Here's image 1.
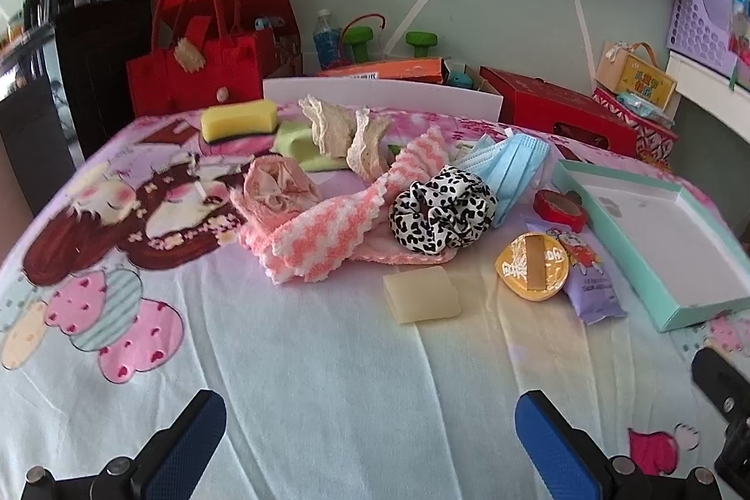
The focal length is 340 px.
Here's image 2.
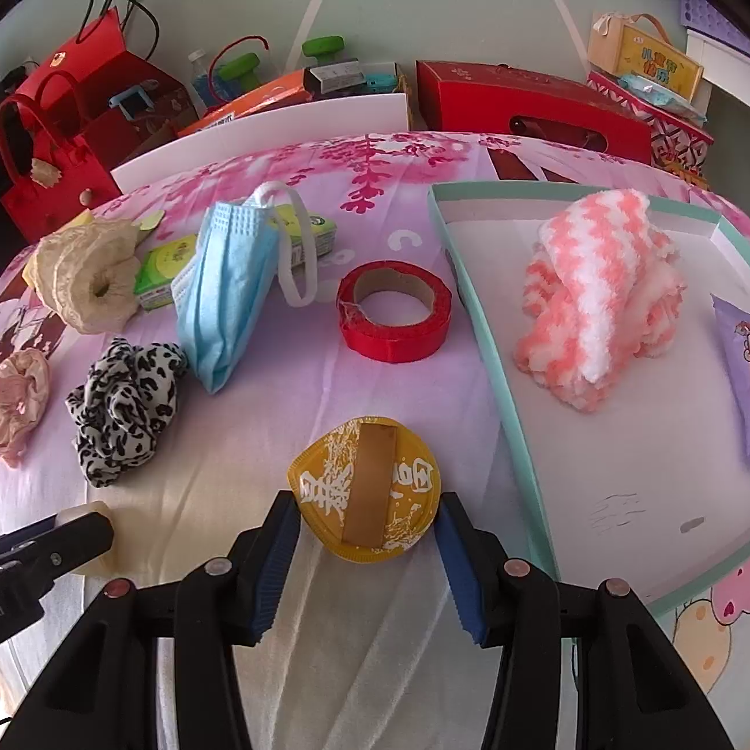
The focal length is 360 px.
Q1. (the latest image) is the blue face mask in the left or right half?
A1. Left.

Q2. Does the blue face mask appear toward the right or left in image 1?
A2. Right.

